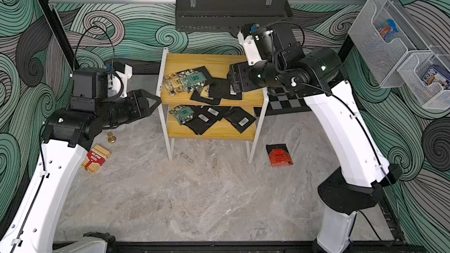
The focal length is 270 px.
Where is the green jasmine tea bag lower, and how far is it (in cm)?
(183, 113), 88.6 cm
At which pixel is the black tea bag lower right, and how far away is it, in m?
(240, 119), 0.875 m
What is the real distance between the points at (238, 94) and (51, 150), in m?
0.461
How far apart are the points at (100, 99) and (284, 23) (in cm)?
38.1
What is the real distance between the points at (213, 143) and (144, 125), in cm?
28.6
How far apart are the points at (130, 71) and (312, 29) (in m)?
0.822
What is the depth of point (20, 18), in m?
0.867
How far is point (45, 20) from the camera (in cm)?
101.4
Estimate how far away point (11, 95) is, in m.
0.818
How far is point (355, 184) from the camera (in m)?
0.459
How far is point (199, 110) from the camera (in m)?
0.897
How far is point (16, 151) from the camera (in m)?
0.838
